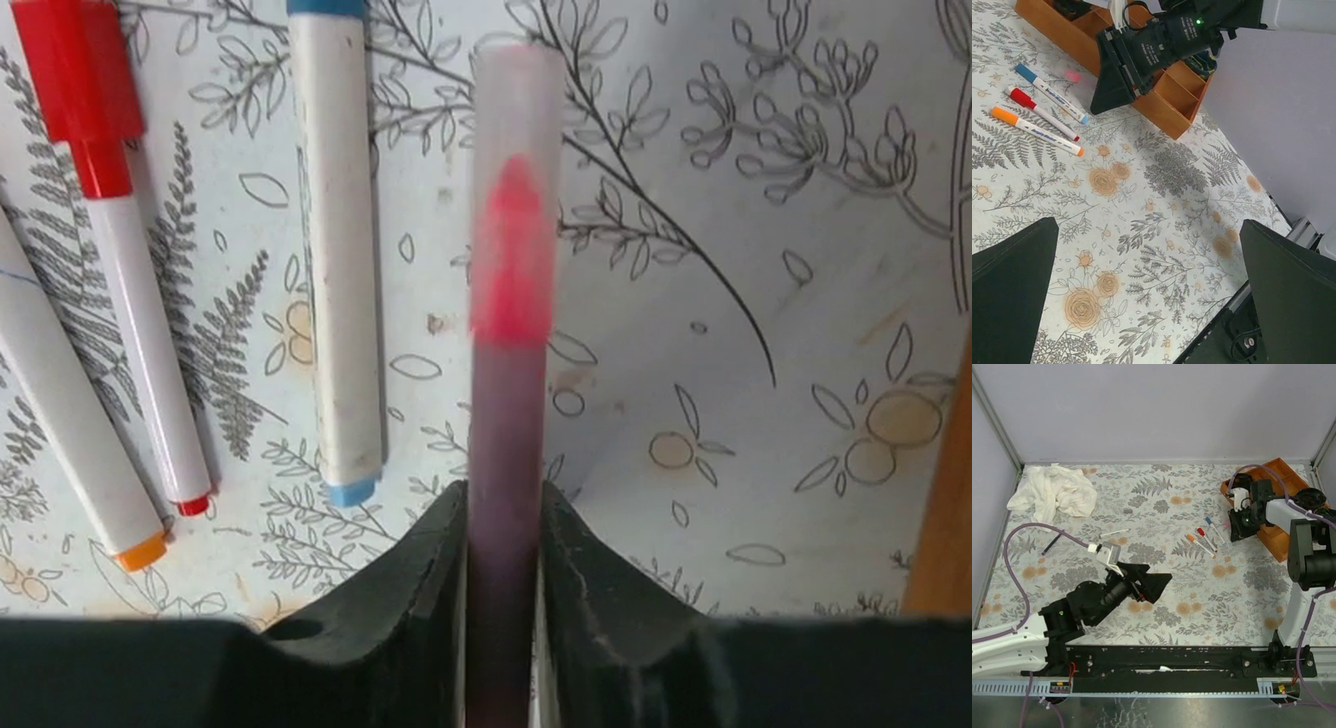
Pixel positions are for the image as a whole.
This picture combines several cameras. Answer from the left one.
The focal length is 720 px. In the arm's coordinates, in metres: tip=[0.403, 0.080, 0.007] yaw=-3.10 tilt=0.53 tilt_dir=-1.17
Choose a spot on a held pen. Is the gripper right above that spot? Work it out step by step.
Held pen: at (505, 414)
Where the gripper would land: (505, 484)
Offset right in the picture ≈ 0.007 m
Offset up in the picture ≈ 0.030 m
Picture right, in the arm's axes = (cos(yaw), sin(yaw)) = (cos(-3.10), sin(-3.10)) = (-0.999, -0.042)
Picture up, in the arm's axes = (-sin(yaw), cos(yaw)) = (0.042, -0.999)
Move = offset right × picture right + offset up × picture up = 0.007 × (-0.999, -0.042) + 0.030 × (0.042, -0.999) = (-0.006, -0.030) m
Target = tip + move = (0.403, 0.080) + (-0.006, -0.030) = (0.397, 0.050) m
Distance to move = √((-0.006)² + (-0.030)²) = 0.031 m
Lined up (within 0.02 m)? 0.031 ≥ 0.02, so no
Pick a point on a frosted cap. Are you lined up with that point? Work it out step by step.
Frosted cap: at (517, 99)
Where the gripper would land: (505, 484)
Offset right in the picture ≈ 0.007 m
Offset up in the picture ≈ 0.075 m
Picture right, in the arm's axes = (cos(yaw), sin(yaw)) = (cos(-3.10), sin(-3.10)) = (-0.999, -0.042)
Picture up, in the arm's axes = (-sin(yaw), cos(yaw)) = (0.042, -0.999)
Move = offset right × picture right + offset up × picture up = 0.007 × (-0.999, -0.042) + 0.075 × (0.042, -0.999) = (-0.004, -0.075) m
Target = tip + move = (0.403, 0.080) + (-0.004, -0.075) = (0.399, 0.005) m
Distance to move = √((-0.004)² + (-0.075)²) = 0.075 m
Lined up (within 0.02 m)? 0.075 ≥ 0.02, so no
